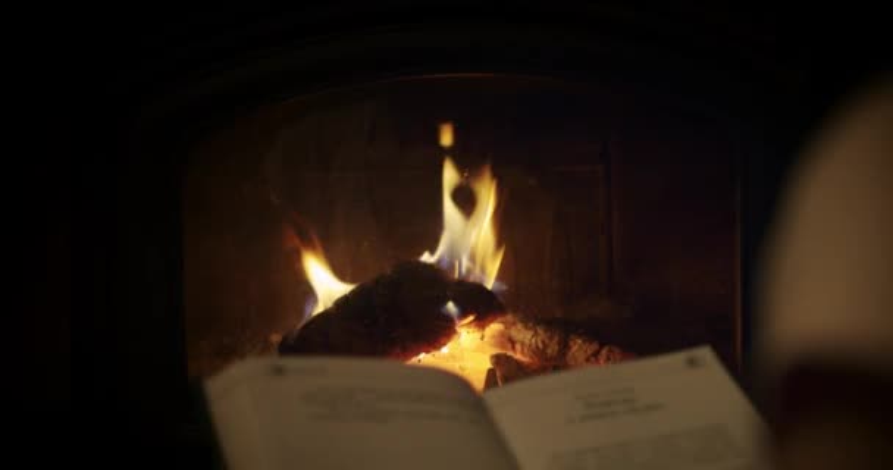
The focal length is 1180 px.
Q: I want to know how far the point at (x=779, y=188) is from the burning log @ (x=397, y=315).
A: About 0.397 metres
Q: I want to know how far the fireplace @ (x=469, y=210) is from the point at (x=306, y=40).
A: About 0.279 metres
Q: I want to know how far the point at (x=795, y=370) is from the point at (x=206, y=266).
A: About 0.638 metres
Q: At what distance from the camera does the point at (x=795, y=370) appear?
A: About 0.843 metres
Q: Range to the point at (x=206, y=266)?
A: About 1.234 metres
Q: Can you tell me whether the fireplace @ (x=469, y=210) or the point at (x=306, y=40) is closer to the camera?
A: The point at (x=306, y=40)
Q: Quick one: depth of the burning log @ (x=397, y=315)?
A: About 1.185 metres
Q: distance camera the point at (x=779, y=188)
A: About 1.157 metres
